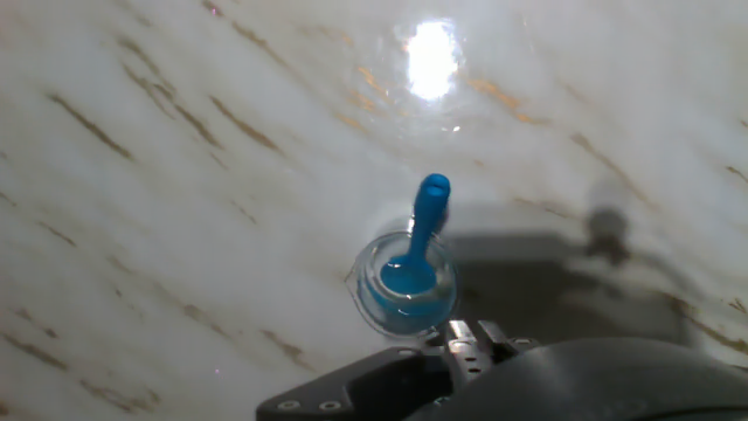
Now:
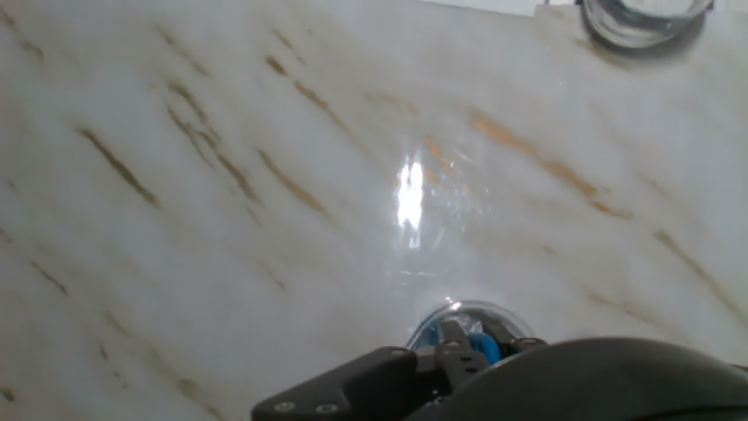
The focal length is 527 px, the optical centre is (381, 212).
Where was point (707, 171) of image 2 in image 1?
[621, 73]
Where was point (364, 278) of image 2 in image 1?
[321, 203]
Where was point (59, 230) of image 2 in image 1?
[54, 189]
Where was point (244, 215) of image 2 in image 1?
[210, 159]
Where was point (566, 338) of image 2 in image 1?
[497, 235]
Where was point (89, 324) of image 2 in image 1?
[99, 264]
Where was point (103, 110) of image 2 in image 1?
[64, 75]
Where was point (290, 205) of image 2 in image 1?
[248, 145]
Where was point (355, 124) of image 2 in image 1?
[295, 63]
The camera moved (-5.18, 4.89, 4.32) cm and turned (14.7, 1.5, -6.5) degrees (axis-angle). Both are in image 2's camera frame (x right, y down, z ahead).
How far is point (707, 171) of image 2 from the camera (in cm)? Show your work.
Match in image 1: (621, 73)
Lens distortion: small
With the camera's turn undone = (621, 73) rotated by (-14.7, -1.5, 6.5) degrees = (604, 238)
Disparity in x = 604 - 707 = -103 px
Pixels from centre = 604 - 381 = 223 px
Depth = (focal length * move right - pixels from centre * move ahead) / disparity = (527 * (-5.18) - 223 * 4.32) / (-103) = (-2729.86 - 963.36) / (-103) = -3693.22 / (-103) = 35.9 cm
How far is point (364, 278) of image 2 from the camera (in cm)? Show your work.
Match in image 1: (321, 203)
Lens distortion: small
With the camera's turn undone = (321, 203) rotated by (-14.7, -1.5, 6.5) degrees = (299, 333)
Disparity in x = 299 - 364 = -65 px
Pixels from centre = 299 - 381 = -82 px
Depth = (focal length * move right - pixels from centre * move ahead) / disparity = (527 * (-5.18) - (-82) * 4.32) / (-65) = (-2729.86 - (-354.24)) / (-65) = -2375.62 / (-65) = 36.5 cm
